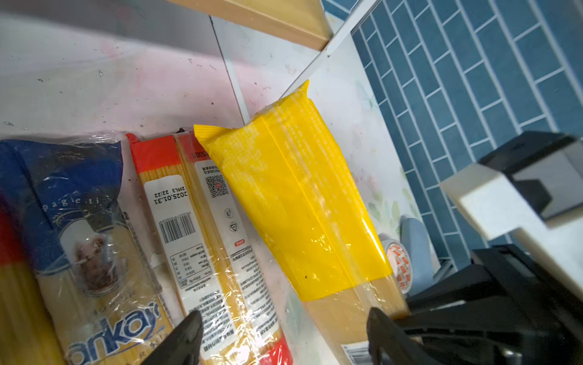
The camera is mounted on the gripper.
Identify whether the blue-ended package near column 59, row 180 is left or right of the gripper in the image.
Left.
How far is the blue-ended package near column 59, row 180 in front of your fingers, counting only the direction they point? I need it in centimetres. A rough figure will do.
8 centimetres.
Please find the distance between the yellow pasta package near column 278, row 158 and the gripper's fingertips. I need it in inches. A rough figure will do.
3 inches.
